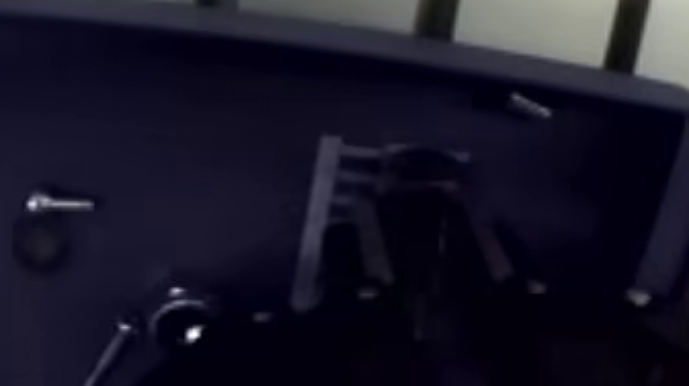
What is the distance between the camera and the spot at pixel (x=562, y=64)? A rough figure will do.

0.17 meters.

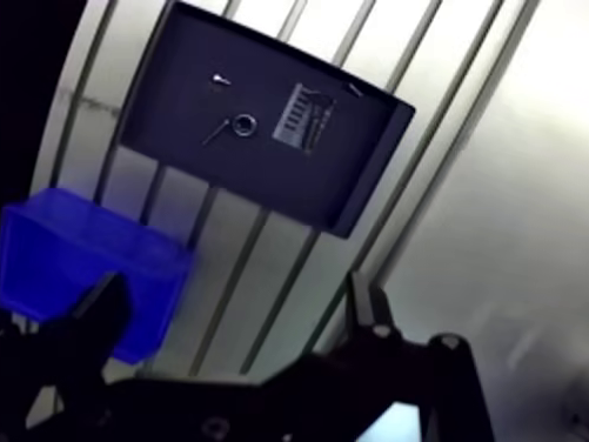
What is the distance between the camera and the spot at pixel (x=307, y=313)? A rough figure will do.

0.44 meters.

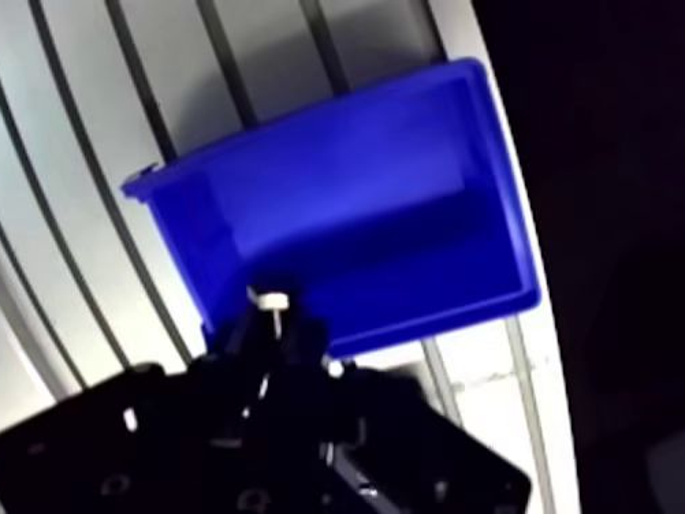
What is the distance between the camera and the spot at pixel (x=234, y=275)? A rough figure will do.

0.28 meters.

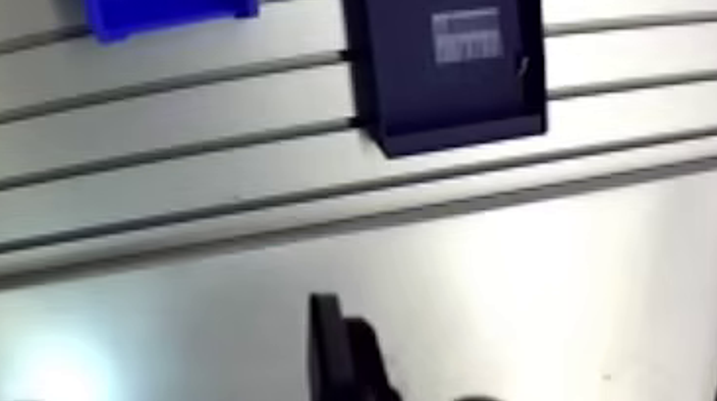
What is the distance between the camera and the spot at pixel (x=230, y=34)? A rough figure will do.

0.50 meters.

